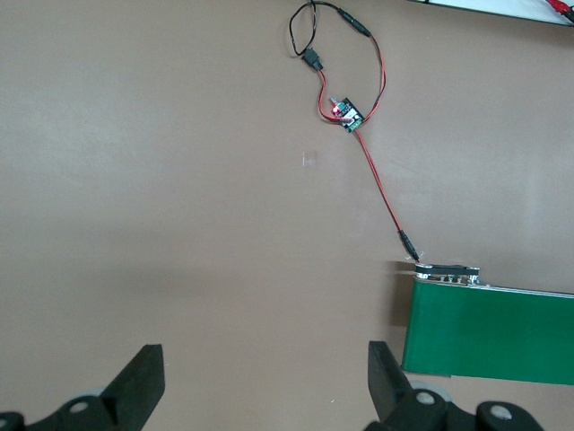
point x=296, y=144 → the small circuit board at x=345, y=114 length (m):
0.096
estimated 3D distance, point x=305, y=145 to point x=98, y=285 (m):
0.428
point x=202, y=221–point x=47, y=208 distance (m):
0.257
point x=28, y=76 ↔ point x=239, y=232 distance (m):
0.423
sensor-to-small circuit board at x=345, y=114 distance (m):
0.581
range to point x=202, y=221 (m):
0.592
